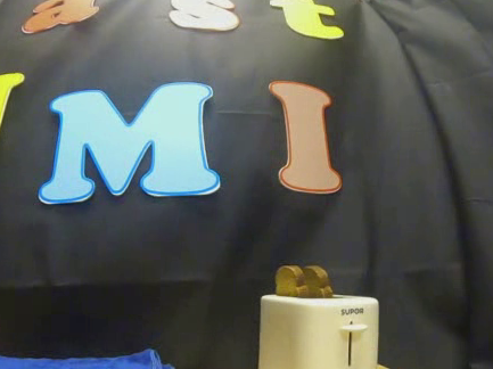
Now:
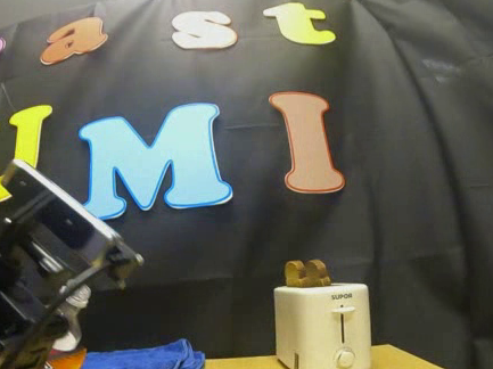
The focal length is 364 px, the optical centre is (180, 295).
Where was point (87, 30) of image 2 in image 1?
[77, 1]
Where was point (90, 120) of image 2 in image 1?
[65, 92]
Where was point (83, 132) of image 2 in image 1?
[55, 104]
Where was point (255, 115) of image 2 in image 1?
[252, 102]
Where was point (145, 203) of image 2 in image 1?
[117, 187]
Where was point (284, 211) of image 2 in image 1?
[274, 209]
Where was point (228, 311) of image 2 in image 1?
[203, 319]
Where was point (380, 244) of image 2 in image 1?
[375, 254]
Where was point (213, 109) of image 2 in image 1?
[206, 91]
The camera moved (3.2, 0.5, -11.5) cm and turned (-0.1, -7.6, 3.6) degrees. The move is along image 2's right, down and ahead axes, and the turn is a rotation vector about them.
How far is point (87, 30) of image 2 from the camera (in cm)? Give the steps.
Match in image 1: (77, 1)
Lens distortion: too large to triangulate
Depth by eye ≈ 85.0 cm
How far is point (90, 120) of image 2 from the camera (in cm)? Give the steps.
Match in image 1: (65, 92)
Lens distortion: too large to triangulate
Depth by eye ≈ 80.5 cm
